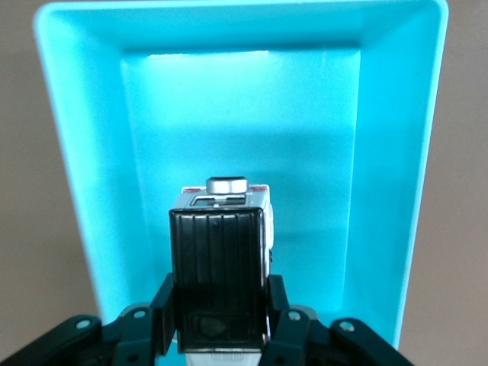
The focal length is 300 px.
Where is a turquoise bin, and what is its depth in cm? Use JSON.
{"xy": [306, 98], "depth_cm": 28.2}
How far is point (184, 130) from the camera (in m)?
0.284
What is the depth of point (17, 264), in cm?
32.1
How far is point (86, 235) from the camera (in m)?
0.207
